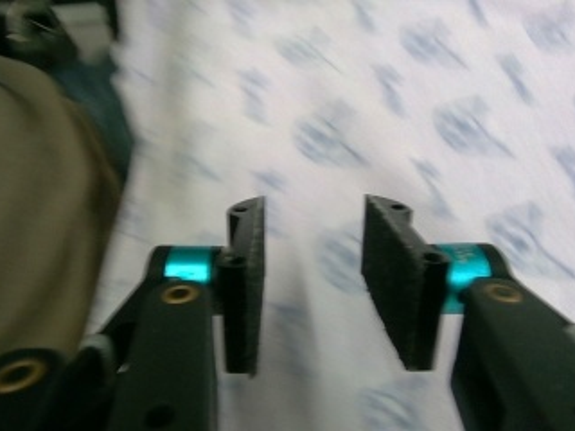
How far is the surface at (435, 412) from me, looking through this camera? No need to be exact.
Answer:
4 inches.
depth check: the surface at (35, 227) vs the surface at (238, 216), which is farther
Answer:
The surface at (35, 227).
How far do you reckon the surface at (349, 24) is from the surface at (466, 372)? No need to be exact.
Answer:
7 inches.
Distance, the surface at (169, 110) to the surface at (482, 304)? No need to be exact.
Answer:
6 inches.
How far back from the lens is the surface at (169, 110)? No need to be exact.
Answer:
7 inches.
